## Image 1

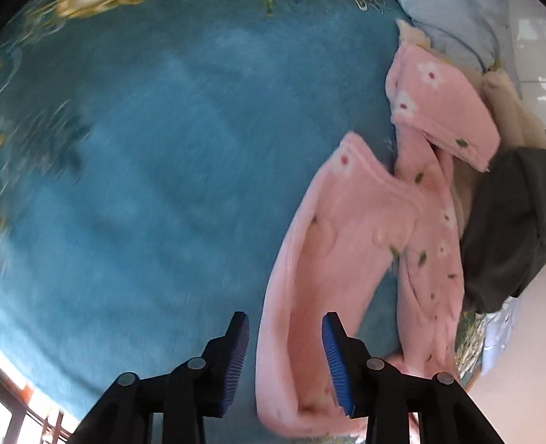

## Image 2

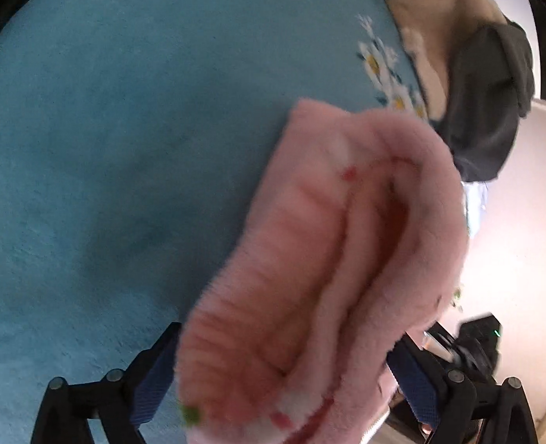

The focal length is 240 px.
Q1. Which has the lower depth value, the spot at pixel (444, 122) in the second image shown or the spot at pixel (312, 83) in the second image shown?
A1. The spot at pixel (312, 83) in the second image shown

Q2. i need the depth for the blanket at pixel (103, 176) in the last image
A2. Approximately 0.081 metres

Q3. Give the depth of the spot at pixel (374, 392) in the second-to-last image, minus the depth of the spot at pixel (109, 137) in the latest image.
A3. -0.021 metres

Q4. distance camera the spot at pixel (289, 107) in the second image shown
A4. Approximately 0.133 metres

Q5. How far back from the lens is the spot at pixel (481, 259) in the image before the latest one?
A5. Approximately 0.283 metres

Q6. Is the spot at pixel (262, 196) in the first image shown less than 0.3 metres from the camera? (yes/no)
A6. Yes

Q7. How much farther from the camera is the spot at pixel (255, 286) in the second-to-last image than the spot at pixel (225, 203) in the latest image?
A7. 0.086 metres

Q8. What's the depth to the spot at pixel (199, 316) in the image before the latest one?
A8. Approximately 0.190 metres

